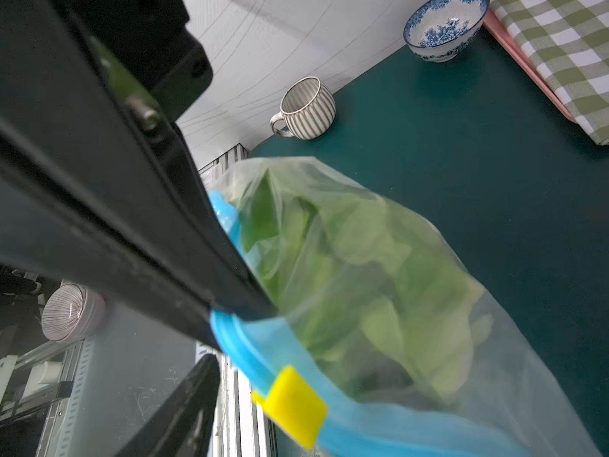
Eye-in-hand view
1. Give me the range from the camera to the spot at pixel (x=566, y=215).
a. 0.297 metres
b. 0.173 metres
a. 0.297 metres
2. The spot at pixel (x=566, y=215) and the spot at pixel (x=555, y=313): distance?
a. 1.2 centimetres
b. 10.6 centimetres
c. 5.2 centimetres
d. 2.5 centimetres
b. 10.6 centimetres
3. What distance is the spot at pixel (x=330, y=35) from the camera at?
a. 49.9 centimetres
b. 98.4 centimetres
a. 49.9 centimetres
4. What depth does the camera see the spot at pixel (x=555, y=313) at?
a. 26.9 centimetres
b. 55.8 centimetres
a. 26.9 centimetres
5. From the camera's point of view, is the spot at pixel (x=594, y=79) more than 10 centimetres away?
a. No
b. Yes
b. Yes
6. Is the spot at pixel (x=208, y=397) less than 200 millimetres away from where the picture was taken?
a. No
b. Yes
b. Yes
